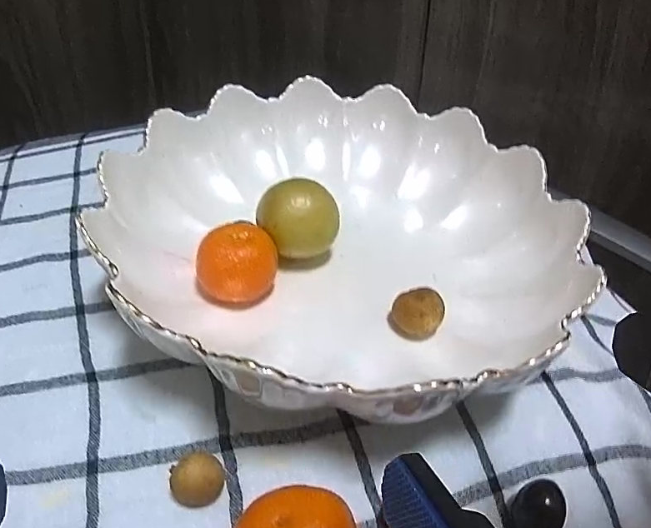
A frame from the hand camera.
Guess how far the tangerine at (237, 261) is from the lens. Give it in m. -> 0.262m.
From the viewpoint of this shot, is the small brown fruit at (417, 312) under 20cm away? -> Nope.
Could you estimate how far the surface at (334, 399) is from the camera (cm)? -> 18.5cm.
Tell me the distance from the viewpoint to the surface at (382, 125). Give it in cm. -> 38.1cm.
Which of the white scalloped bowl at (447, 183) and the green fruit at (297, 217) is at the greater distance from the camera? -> The white scalloped bowl.
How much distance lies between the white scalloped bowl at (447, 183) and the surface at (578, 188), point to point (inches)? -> 10.2in.
